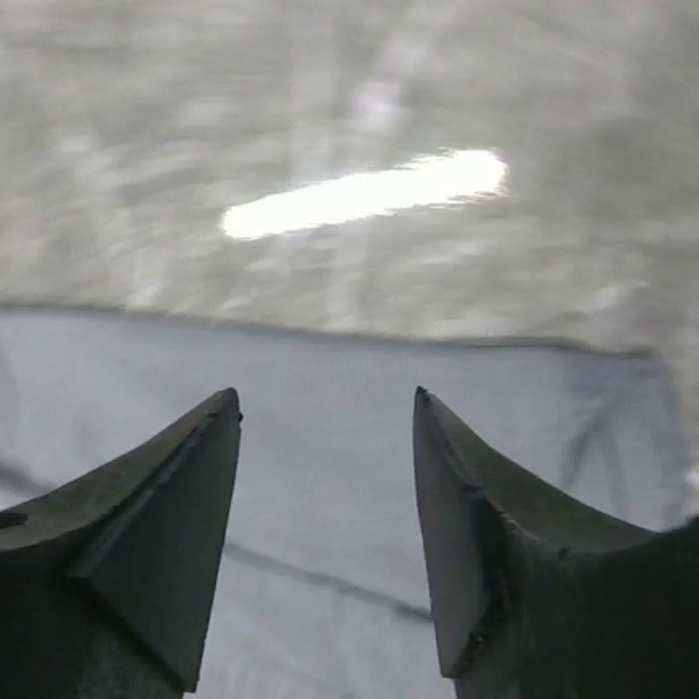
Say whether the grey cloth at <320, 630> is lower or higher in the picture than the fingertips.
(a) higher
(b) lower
b
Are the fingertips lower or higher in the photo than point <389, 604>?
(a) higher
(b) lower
a
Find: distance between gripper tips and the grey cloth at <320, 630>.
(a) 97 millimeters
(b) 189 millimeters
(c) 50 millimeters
b
